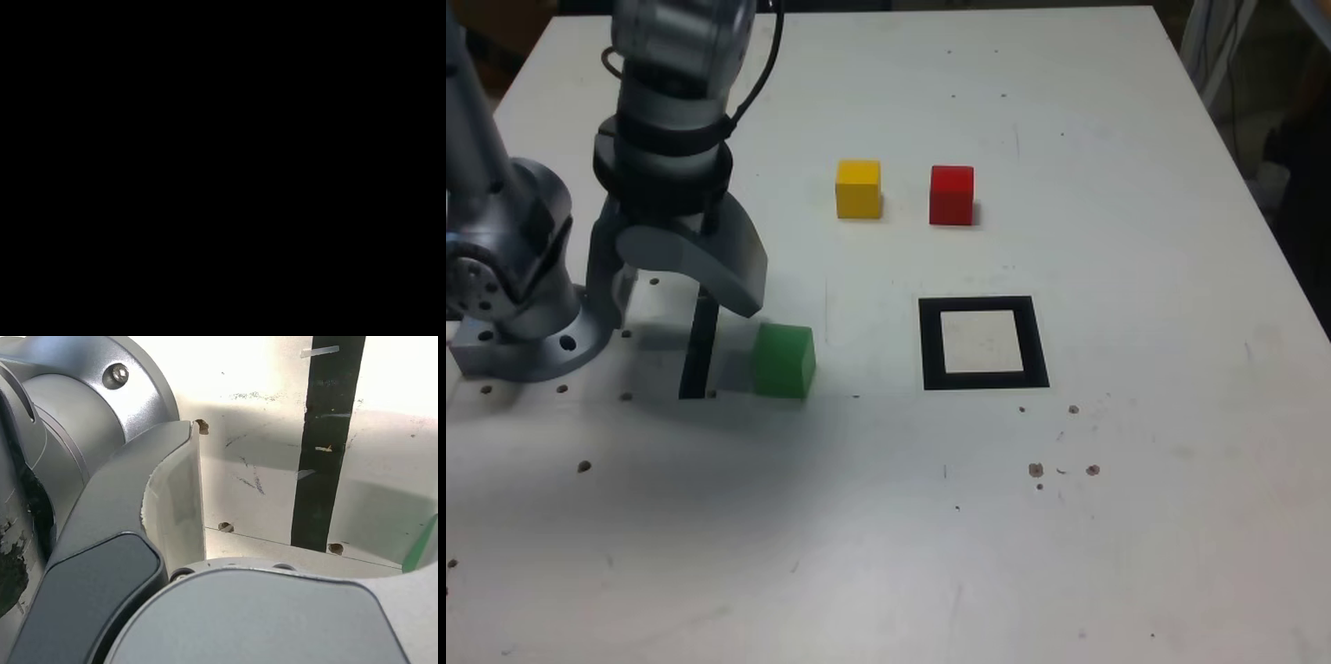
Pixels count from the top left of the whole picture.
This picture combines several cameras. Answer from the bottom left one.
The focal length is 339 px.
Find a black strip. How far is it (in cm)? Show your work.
Location: (336, 404)
Edge pixels: (307, 395), (353, 403)
Span in the image = sqrt((353 - 307)^2 + (403 - 395)^2) = 47 px
Physical span: about 2.1 cm
Depth = focal length * physical span / span in the image = 339 * 2.1 / 47 = 15.1 cm
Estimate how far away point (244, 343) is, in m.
0.153
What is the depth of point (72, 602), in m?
0.062
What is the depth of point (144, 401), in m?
0.172
